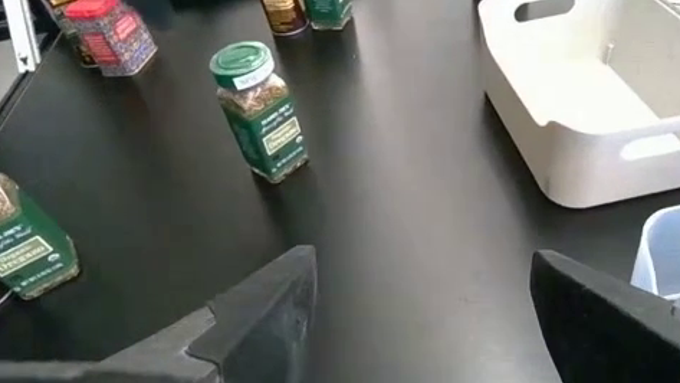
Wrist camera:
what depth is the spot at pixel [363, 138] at 16.9 in
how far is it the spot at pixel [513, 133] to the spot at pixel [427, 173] 3.2 in
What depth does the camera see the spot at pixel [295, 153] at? 15.9 in
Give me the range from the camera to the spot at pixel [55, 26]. 27.6 in
